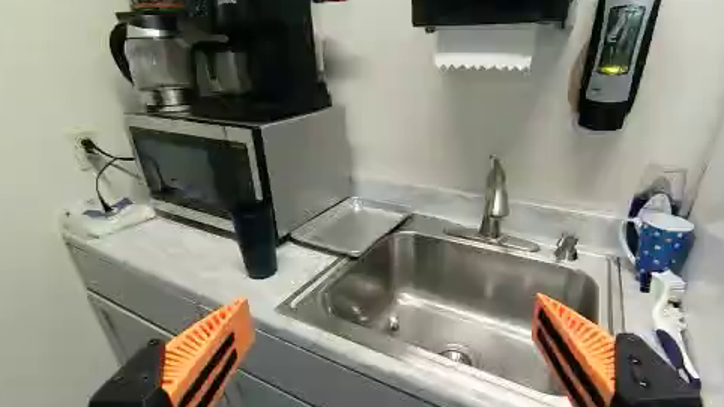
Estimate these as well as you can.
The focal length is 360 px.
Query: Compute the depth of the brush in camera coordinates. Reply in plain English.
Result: The brush appears at a camera distance of 659 mm.
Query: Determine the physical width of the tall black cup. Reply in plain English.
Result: A grasp on the tall black cup requires a jaw opening of about 83 mm.
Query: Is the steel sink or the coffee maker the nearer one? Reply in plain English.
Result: Looking at the steel sink and the coffee maker, the camera sits closer to the coffee maker.
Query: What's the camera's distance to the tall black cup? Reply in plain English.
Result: The camera sees the tall black cup at a depth of 791 mm.
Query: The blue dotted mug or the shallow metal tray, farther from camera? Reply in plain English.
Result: Of the blue dotted mug and the shallow metal tray, the one farther from the camera is the shallow metal tray.
